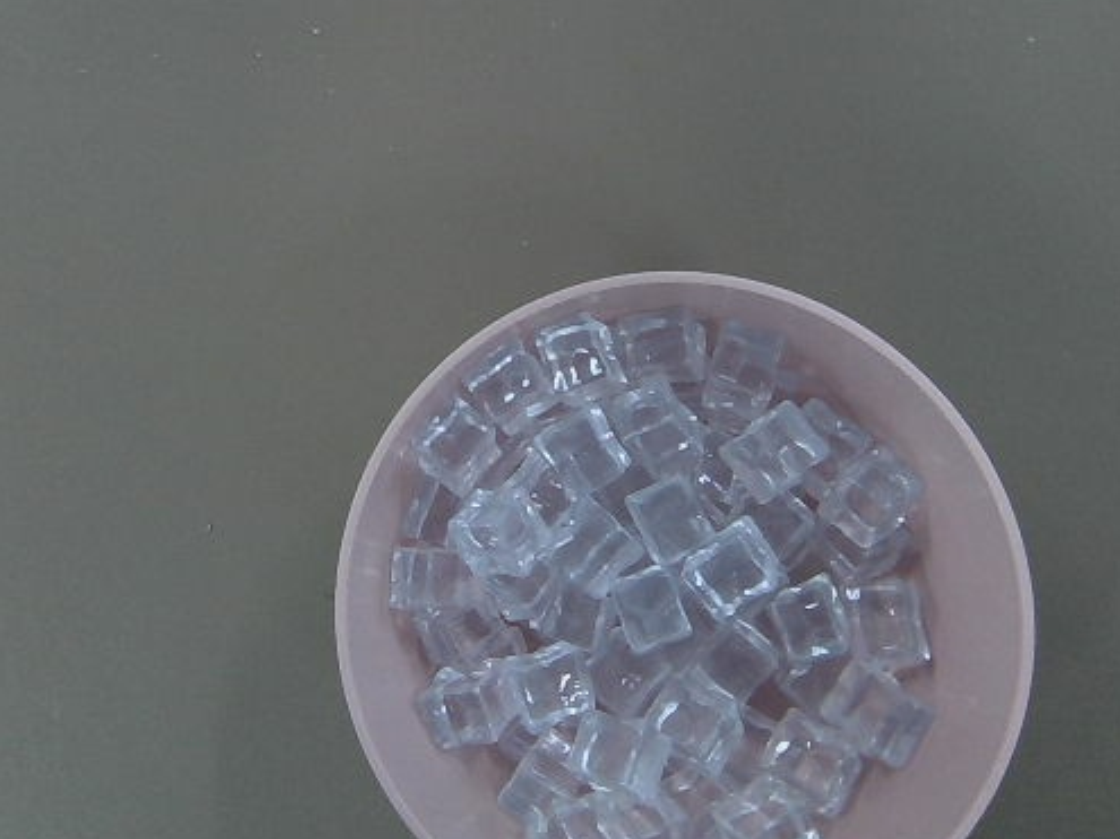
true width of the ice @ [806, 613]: 22 millimeters.
